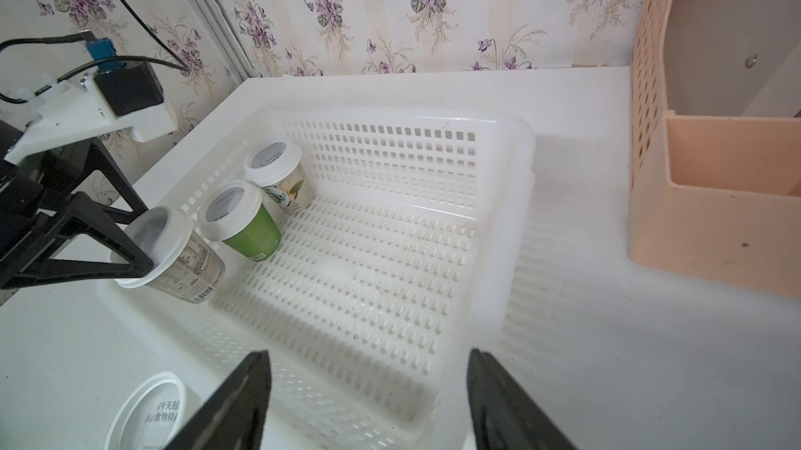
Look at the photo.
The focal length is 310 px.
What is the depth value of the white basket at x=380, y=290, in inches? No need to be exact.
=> Maybe 12 in.
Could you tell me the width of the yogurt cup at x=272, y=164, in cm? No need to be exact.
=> roughly 6 cm
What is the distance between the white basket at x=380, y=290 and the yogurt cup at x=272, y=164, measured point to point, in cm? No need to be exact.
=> About 18 cm apart.
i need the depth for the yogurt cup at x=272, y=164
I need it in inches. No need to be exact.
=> 14 in from the camera.
